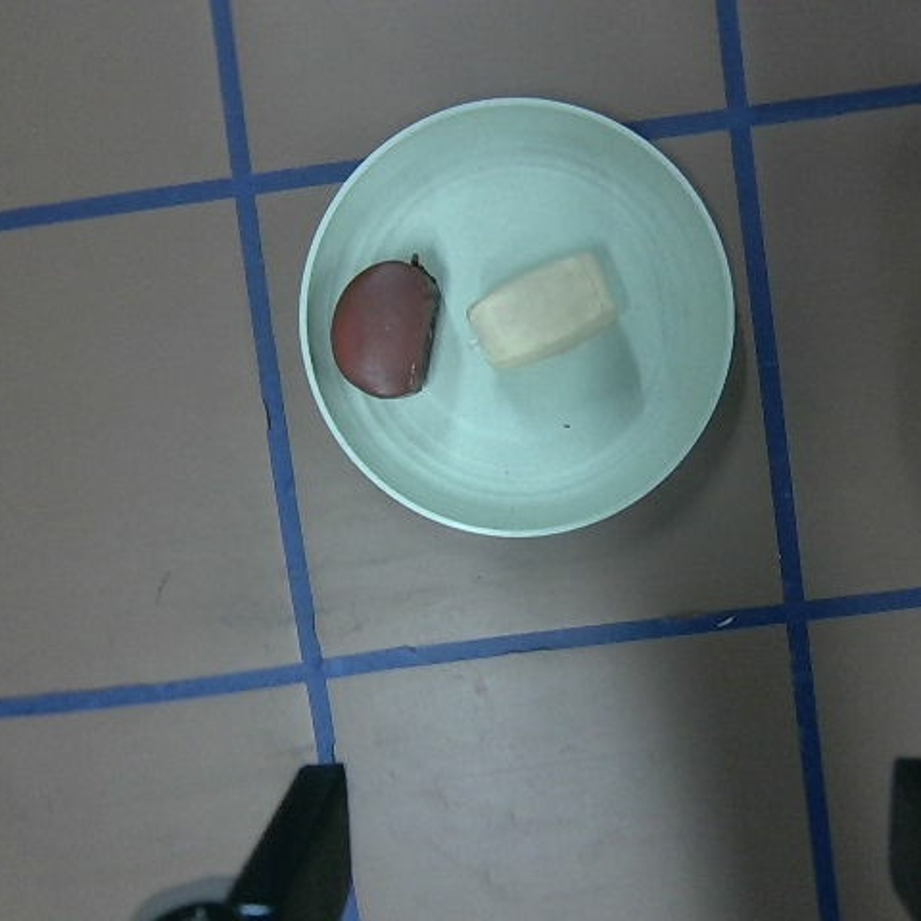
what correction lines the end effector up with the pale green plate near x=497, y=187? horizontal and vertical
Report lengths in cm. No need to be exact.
left: 3 centimeters, up: 16 centimeters
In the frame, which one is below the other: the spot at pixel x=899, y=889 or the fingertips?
the spot at pixel x=899, y=889
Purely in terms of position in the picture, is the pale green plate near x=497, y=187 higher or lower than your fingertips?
higher
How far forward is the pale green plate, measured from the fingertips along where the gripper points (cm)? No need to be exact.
28 centimeters
